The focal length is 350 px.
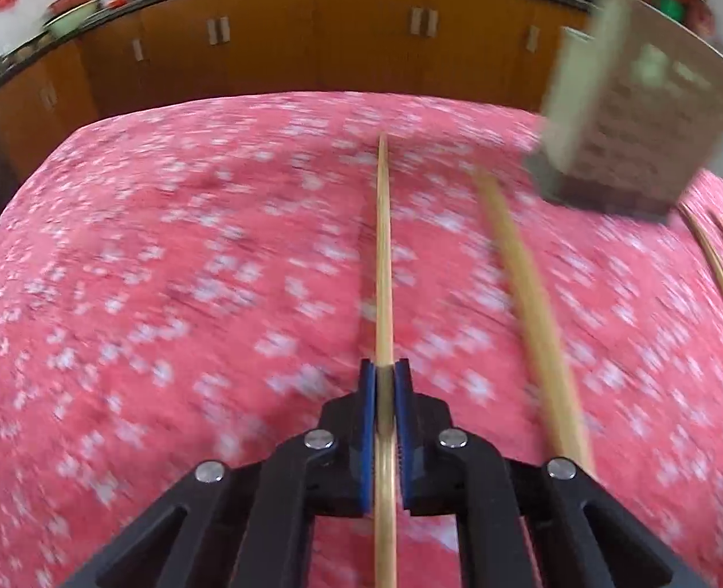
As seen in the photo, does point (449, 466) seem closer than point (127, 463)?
Yes

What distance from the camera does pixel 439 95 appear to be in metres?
1.194

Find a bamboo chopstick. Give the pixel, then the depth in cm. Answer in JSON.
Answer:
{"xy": [382, 255], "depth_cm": 15.6}

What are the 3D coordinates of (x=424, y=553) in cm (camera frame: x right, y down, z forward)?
(1.9, 8.6, 9.1)

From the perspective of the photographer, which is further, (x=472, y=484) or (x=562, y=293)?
(x=562, y=293)

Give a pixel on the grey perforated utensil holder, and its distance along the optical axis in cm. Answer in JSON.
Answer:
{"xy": [632, 141], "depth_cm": 14.9}

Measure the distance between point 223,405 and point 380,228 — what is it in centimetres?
10.5

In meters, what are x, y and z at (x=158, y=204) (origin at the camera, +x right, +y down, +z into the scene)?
(-0.126, -0.054, 0.187)

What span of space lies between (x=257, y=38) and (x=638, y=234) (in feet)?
4.468

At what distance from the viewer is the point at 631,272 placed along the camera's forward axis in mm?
161

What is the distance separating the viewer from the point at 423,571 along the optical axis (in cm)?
8.8

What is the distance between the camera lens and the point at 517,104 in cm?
117.4

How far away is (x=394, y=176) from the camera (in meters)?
0.202

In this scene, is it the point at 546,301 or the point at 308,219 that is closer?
the point at 546,301

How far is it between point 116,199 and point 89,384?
133 mm

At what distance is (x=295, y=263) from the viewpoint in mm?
161

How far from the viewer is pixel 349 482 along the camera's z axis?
0.229 ft

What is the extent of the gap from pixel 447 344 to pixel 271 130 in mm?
200

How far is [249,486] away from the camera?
0.231ft
